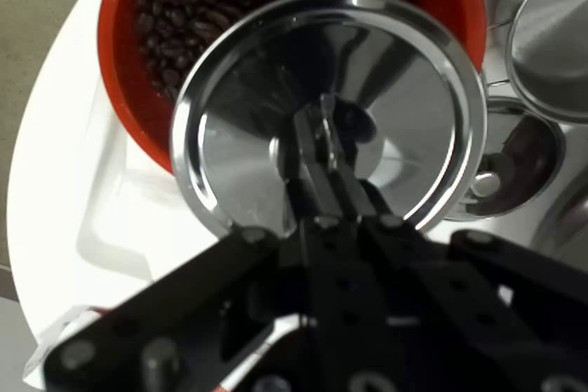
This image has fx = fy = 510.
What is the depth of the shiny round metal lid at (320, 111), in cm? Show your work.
Physical span: about 10.8 cm
Edge pixels: (173, 120), (484, 102)
Span in pixels = sqrt((484 - 173)^2 + (120 - 102)^2) = 312 px
Depth = focal length * physical span / span in pixels = 510 * 10.8 / 312 = 17.7 cm
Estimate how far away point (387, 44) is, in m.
0.17
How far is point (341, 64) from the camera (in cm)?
17.1
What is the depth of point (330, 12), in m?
0.17
